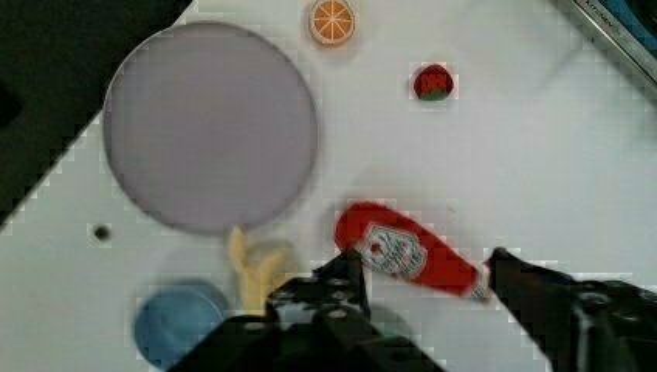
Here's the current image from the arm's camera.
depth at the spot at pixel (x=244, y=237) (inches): 22.4
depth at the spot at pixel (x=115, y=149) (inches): 21.8
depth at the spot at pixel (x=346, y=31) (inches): 22.6
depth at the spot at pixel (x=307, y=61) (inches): 22.8
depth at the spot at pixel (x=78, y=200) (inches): 22.3
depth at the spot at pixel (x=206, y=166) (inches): 22.3
